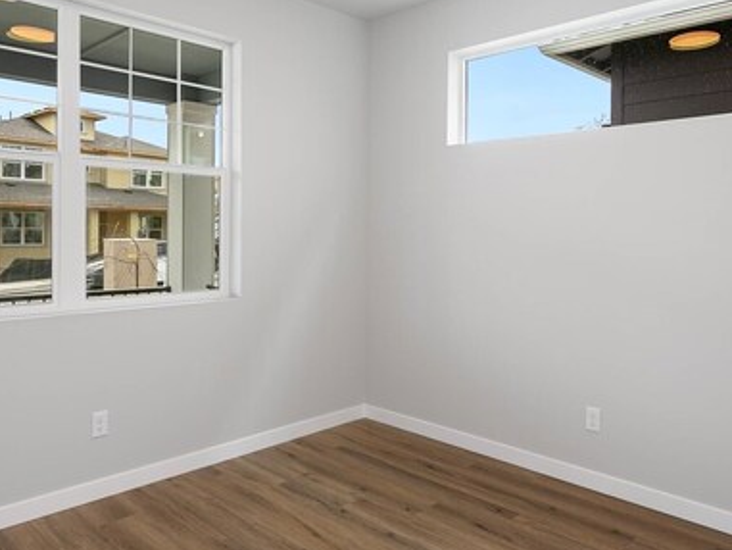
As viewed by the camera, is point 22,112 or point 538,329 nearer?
point 22,112

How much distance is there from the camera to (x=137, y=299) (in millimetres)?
3556

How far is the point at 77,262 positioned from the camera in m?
3.28

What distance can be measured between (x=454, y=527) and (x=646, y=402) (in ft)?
3.84

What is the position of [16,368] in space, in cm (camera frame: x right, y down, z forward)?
(-163, 44, 303)

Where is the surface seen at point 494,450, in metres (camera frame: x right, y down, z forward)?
(0.79, 1.08, 3.95)

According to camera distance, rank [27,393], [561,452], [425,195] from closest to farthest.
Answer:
[27,393], [561,452], [425,195]

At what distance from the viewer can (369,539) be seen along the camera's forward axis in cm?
288

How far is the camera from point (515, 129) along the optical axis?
3.95 metres

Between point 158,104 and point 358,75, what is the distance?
1.55m

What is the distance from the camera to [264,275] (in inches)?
162

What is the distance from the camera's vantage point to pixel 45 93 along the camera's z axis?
10.5ft

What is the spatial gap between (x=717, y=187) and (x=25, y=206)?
3225 mm

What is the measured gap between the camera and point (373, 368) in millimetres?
4757

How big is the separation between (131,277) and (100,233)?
11.4 inches

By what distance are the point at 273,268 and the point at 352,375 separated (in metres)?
1.07

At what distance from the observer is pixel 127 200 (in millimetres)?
3536

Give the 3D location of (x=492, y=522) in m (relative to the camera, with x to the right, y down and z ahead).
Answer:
(0.61, 1.19, 3.07)

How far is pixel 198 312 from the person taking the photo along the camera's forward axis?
3769mm

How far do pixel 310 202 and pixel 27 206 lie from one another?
5.74 ft

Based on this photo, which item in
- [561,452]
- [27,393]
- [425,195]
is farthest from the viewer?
[425,195]

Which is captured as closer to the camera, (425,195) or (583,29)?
(583,29)
